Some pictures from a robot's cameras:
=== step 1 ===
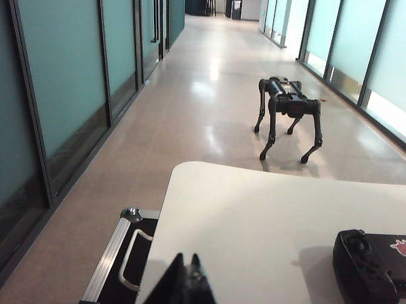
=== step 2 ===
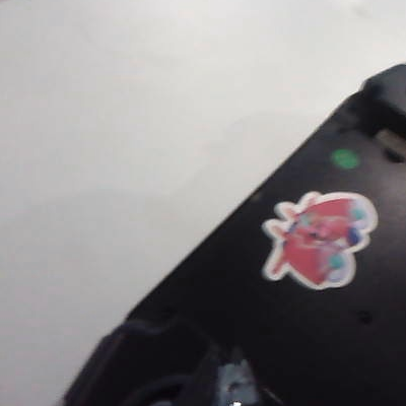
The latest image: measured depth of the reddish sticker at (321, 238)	16 cm
